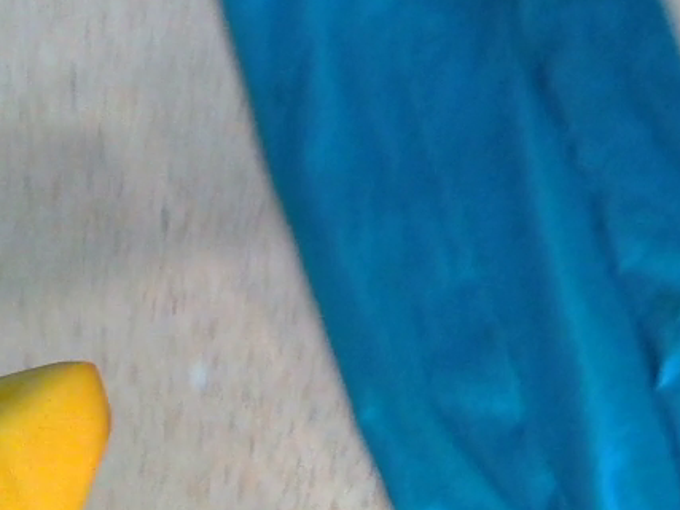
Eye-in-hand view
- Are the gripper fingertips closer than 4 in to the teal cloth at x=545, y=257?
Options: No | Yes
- No
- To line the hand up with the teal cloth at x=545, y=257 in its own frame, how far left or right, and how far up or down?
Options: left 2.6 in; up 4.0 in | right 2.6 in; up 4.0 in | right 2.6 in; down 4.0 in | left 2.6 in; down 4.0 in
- right 2.6 in; down 4.0 in
